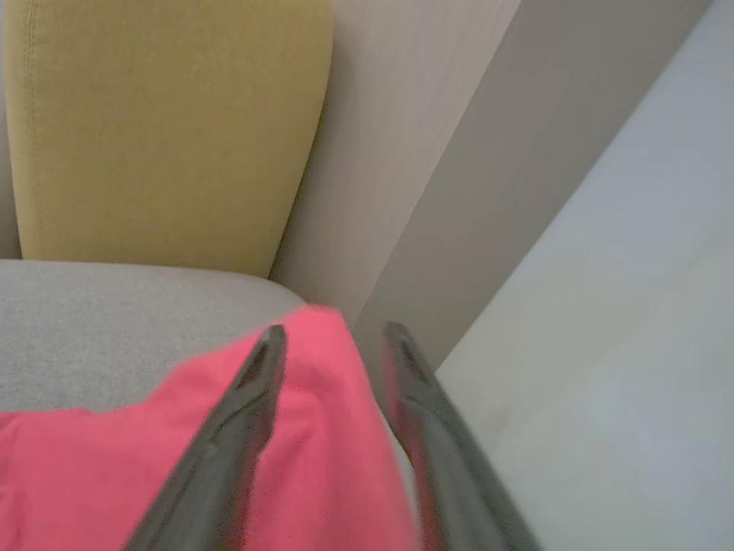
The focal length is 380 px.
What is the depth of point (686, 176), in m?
0.337
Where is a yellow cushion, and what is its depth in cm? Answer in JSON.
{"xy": [161, 130], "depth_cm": 35.2}
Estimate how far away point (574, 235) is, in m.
0.420
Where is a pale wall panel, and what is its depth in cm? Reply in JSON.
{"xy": [421, 154], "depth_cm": 32.4}
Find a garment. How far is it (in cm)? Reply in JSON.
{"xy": [70, 475], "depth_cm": 17.6}
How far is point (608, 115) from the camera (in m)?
0.356
